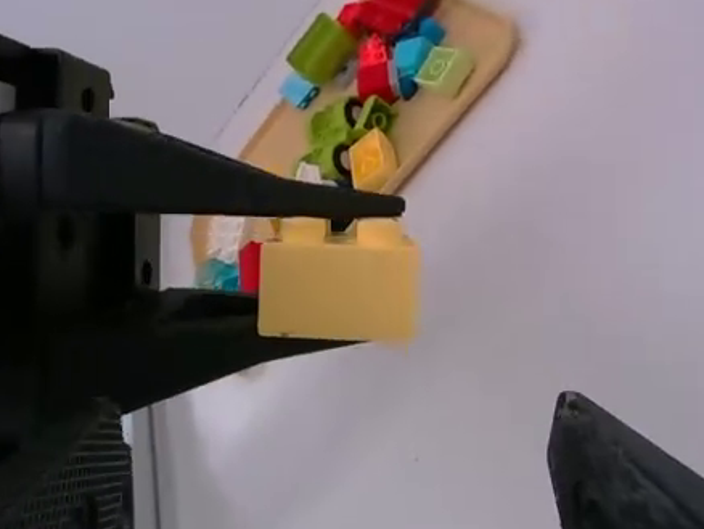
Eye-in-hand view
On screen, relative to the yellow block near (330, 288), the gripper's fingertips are lower.
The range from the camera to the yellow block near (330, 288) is 0.132 meters.
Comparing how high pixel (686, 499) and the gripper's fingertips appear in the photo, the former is lower.
